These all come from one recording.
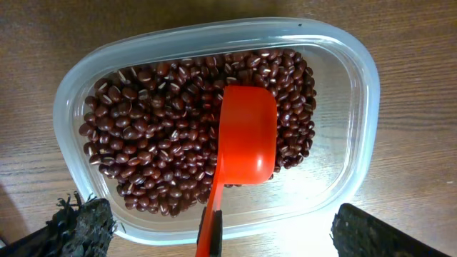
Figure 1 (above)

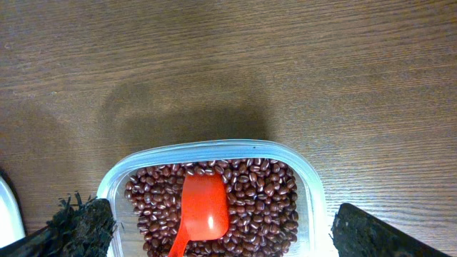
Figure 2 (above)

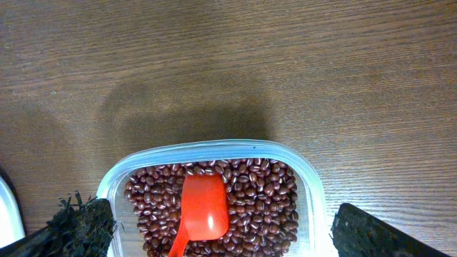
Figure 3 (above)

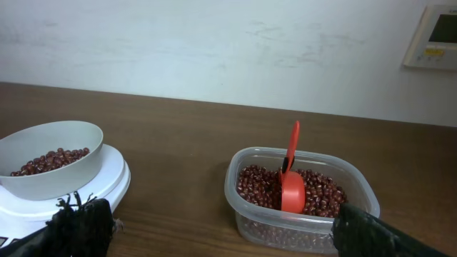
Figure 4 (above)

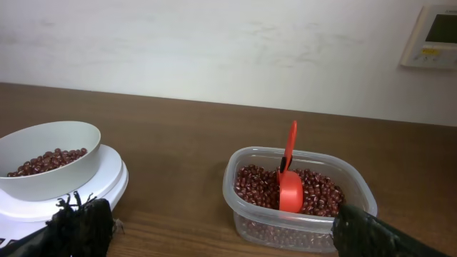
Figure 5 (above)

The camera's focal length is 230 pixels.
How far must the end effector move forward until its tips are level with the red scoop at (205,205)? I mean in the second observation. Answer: Around 0.058 metres.
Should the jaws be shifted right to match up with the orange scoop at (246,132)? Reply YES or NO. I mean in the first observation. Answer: YES.
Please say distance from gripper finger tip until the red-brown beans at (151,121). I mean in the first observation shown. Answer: Around 0.063 metres.
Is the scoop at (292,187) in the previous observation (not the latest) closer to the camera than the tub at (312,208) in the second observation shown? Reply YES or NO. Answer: NO.
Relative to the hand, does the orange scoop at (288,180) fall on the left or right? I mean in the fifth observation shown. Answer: Right.
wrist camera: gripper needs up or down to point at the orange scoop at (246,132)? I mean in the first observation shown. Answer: Up.
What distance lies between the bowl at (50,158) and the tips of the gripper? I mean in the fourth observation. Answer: Around 0.312 metres.
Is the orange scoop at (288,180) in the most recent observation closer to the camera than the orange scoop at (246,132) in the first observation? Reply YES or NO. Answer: NO.
